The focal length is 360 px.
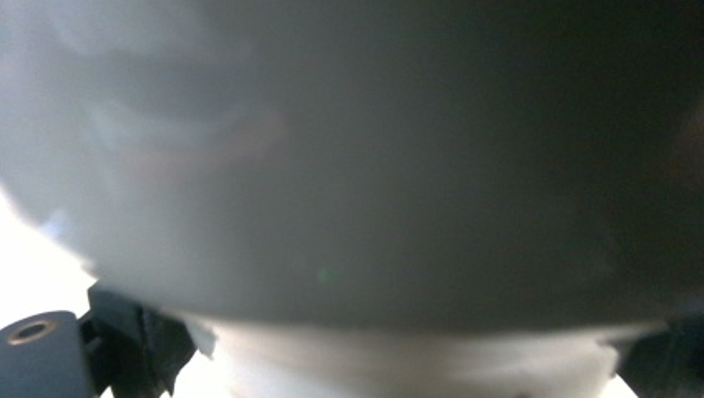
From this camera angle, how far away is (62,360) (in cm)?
5.6

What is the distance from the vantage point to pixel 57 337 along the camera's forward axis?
6.1 centimetres

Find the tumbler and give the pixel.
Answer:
(374,166)

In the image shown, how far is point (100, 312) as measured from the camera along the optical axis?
0.220 ft

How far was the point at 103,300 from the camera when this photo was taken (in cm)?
6.7

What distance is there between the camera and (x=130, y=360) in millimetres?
67

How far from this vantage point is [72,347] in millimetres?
58

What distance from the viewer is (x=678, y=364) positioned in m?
0.067

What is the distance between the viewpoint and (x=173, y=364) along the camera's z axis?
7.2 cm
